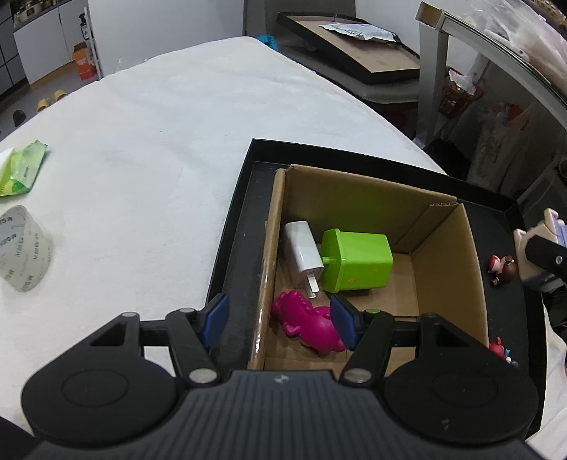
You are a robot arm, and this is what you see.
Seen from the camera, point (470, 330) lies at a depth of 14 centimetres.
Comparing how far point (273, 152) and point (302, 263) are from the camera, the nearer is point (302, 263).
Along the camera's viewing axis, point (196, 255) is 25 centimetres out.
